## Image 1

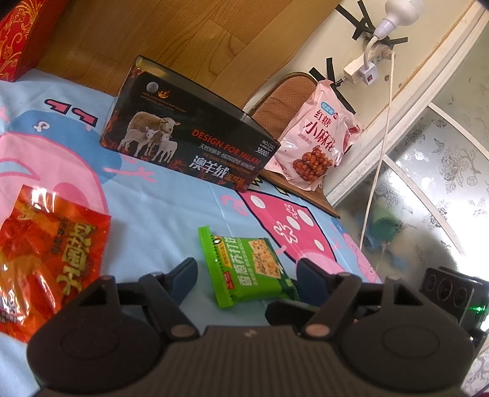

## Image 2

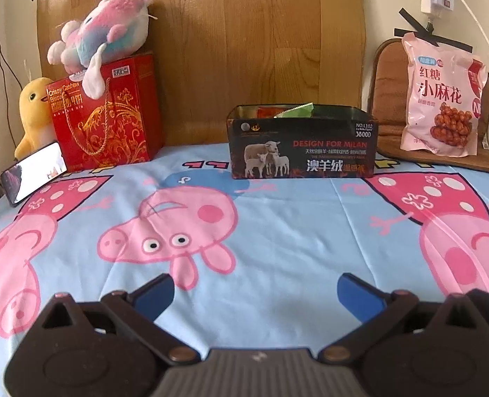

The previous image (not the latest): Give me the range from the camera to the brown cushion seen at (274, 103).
~453 mm
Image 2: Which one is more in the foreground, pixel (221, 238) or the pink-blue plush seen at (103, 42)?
pixel (221, 238)
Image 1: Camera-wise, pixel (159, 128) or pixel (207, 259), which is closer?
pixel (207, 259)
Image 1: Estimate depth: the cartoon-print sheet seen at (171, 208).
~192 mm
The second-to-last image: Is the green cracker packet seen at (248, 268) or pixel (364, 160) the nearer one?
the green cracker packet seen at (248, 268)
